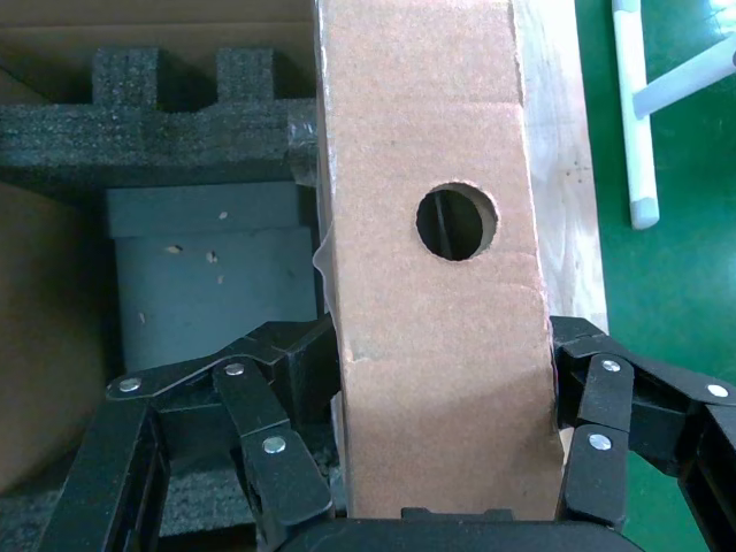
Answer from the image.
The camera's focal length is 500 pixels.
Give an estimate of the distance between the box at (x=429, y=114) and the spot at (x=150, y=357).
~407 mm
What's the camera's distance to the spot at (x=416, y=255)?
~118 mm
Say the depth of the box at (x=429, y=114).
~120 mm
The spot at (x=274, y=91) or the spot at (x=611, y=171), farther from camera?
the spot at (x=611, y=171)
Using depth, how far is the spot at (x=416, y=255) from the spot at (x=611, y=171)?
~1217 mm
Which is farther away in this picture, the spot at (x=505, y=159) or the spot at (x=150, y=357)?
the spot at (x=150, y=357)
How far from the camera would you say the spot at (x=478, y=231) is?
~121 mm
